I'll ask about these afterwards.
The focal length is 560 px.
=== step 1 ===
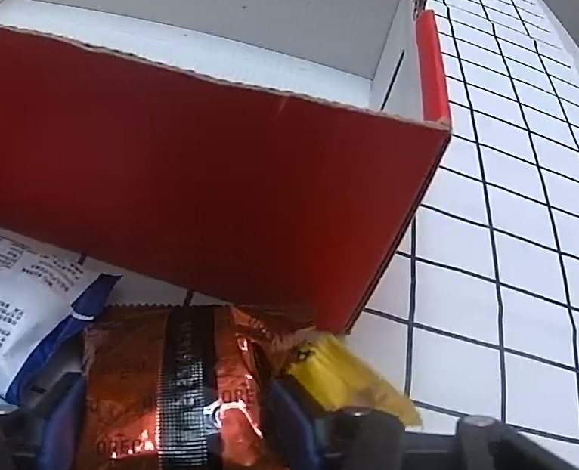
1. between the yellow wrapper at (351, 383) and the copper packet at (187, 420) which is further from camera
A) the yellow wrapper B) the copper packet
A
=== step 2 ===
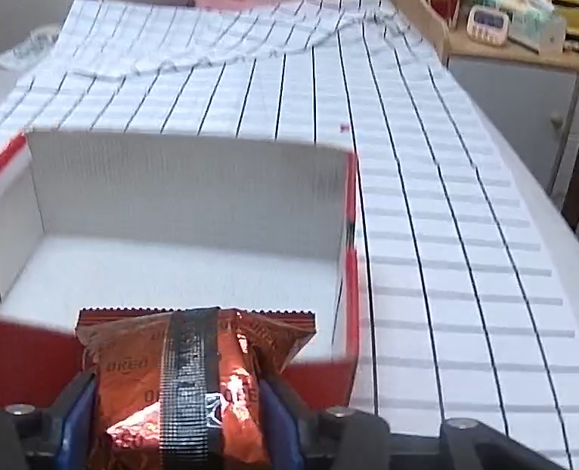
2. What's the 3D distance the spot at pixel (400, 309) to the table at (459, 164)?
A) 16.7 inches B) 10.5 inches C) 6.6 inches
B
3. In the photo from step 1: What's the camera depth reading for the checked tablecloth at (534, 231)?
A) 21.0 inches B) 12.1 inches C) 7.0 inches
B
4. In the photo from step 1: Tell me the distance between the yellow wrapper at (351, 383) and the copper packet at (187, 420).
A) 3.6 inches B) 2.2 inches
B
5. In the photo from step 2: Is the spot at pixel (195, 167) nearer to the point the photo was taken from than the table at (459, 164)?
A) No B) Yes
B
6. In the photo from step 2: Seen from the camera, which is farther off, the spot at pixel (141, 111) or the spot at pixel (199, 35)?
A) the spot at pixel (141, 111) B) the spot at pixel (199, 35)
B
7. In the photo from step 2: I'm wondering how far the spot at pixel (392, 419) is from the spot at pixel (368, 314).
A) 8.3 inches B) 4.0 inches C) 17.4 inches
B
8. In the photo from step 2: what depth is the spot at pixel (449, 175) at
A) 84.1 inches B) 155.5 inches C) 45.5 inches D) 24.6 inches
D
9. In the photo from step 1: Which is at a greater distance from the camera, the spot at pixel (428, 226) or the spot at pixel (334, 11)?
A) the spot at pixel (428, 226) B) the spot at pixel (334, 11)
B
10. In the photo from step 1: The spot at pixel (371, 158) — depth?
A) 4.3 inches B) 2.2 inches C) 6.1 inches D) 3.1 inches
C
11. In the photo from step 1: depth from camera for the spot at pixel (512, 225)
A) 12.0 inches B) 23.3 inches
A
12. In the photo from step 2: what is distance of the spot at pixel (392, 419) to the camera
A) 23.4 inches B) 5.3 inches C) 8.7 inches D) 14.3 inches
D
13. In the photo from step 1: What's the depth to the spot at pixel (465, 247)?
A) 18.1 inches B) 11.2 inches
B
